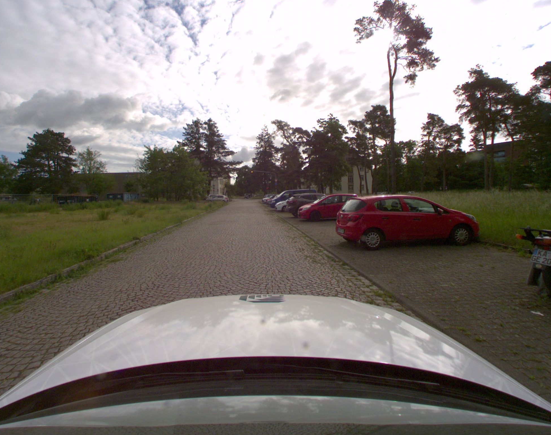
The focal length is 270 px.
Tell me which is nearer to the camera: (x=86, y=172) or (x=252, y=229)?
(x=252, y=229)

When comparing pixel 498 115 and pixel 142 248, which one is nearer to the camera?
pixel 142 248

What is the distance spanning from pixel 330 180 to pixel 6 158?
269 feet

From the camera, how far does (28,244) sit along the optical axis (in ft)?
26.0

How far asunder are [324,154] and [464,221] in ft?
145

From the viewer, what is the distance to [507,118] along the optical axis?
45430 millimetres

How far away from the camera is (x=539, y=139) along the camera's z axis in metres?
54.2

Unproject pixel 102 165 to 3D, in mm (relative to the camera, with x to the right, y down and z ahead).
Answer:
(-46614, -13647, 69265)

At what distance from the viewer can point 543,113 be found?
44.8 metres

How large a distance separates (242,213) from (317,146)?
3783 centimetres

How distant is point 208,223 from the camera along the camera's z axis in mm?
14918

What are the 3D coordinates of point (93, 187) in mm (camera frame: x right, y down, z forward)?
(-47105, -7691, 66964)

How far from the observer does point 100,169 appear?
228ft

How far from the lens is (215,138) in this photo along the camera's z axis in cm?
6486

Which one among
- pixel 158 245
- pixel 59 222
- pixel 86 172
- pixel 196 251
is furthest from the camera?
pixel 86 172

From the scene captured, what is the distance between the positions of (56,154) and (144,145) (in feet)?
133

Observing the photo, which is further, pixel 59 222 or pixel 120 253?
pixel 59 222

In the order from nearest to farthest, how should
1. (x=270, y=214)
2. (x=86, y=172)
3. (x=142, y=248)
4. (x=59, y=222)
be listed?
(x=142, y=248) < (x=59, y=222) < (x=270, y=214) < (x=86, y=172)

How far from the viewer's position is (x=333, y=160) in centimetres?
5192

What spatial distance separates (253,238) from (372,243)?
376 cm

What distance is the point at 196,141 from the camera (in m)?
64.6

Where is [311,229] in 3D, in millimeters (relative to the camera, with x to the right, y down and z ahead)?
(1516, 477, 12079)

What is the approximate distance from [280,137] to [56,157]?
54.3 m
